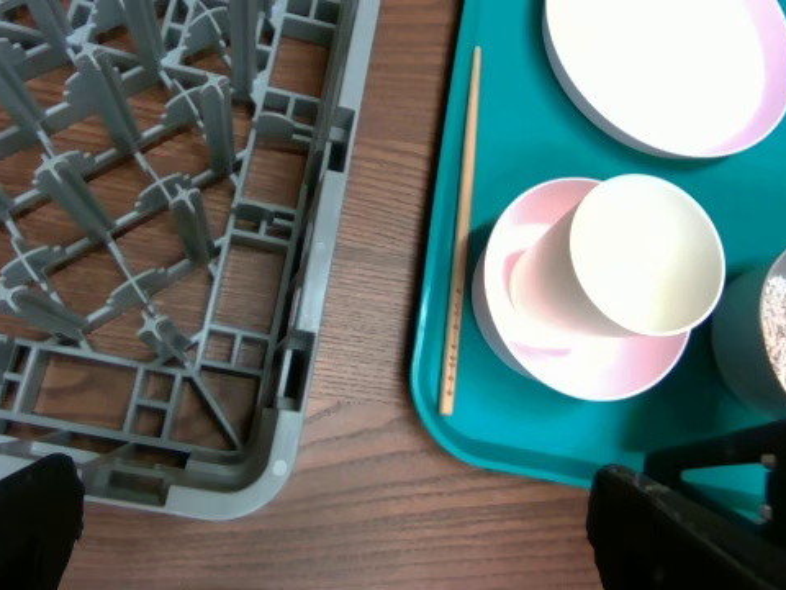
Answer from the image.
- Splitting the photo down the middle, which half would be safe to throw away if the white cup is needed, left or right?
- Left
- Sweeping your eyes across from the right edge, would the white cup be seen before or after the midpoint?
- Before
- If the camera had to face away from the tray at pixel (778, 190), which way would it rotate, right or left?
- Left
